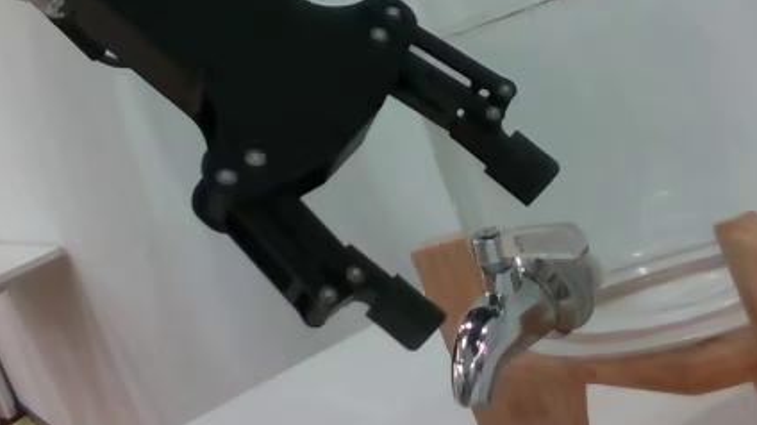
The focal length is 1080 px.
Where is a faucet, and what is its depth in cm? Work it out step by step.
Position in the image: (516, 306)
Endpoints: (470, 307), (582, 326)
Span in the image = √((582 - 470)² + (326 - 307)²) = 114 px
Physical span ≈ 4.2 cm
Distance from the camera = focal length × physical span / span in the image = 1080 × 4.2 / 114 = 39.8 cm
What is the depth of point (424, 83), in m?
0.332
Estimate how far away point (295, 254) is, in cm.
28.1
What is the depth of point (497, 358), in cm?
37.6
